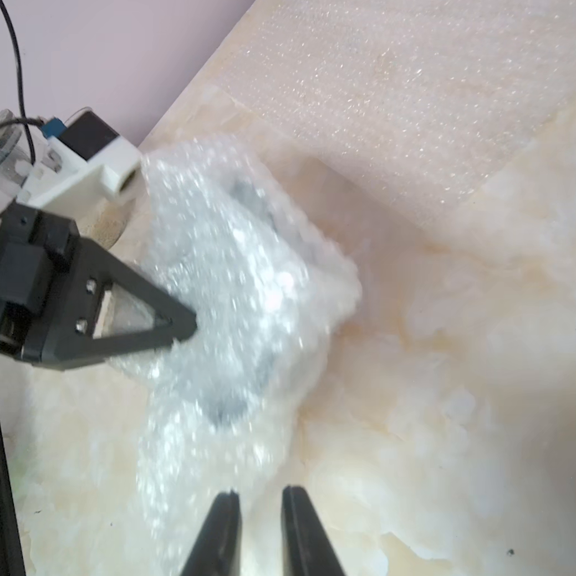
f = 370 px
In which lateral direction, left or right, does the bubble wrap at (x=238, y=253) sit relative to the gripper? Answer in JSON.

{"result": "left"}

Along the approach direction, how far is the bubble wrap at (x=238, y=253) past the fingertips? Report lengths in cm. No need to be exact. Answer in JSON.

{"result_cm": 11}

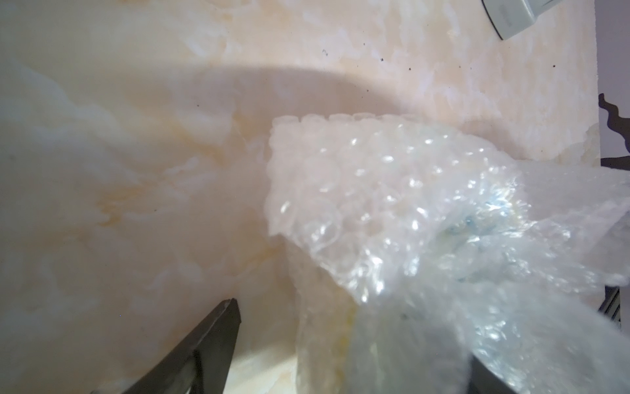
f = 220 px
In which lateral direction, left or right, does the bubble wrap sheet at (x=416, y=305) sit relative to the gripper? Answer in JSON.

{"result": "right"}

